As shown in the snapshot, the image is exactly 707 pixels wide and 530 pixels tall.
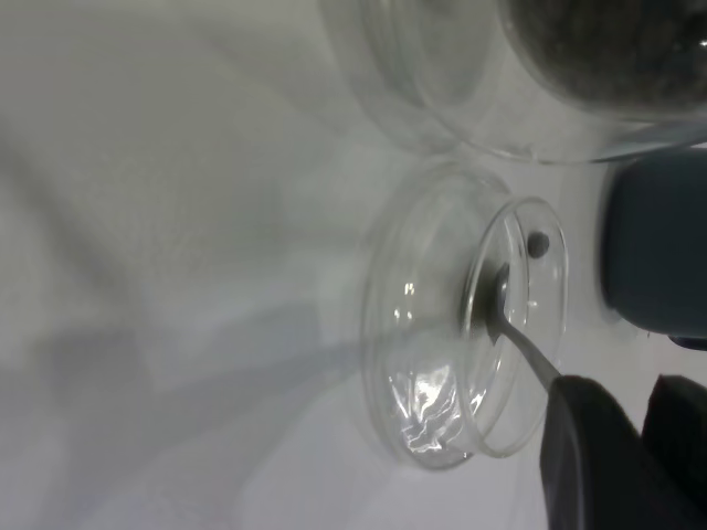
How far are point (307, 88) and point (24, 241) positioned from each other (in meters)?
0.073

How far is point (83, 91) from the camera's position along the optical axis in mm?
113

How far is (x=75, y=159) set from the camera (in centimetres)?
11.3

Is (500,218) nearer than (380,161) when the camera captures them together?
No

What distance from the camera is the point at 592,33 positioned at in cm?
14.4

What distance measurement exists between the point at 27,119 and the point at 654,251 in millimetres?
276

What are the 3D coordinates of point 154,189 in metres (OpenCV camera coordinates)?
(-0.038, -0.015, 0.125)

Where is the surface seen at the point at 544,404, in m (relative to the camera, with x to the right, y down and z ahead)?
(0.077, 0.056, 0.287)

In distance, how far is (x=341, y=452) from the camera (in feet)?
0.589

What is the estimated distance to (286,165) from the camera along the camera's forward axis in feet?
0.500

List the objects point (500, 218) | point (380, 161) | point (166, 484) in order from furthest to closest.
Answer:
point (500, 218) > point (380, 161) > point (166, 484)

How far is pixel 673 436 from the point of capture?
0.382 feet

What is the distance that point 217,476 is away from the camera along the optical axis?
5.69 inches

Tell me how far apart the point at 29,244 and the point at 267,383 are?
6.4 cm

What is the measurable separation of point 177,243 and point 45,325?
29mm

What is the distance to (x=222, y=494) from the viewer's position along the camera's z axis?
0.146 metres

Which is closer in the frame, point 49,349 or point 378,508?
point 49,349
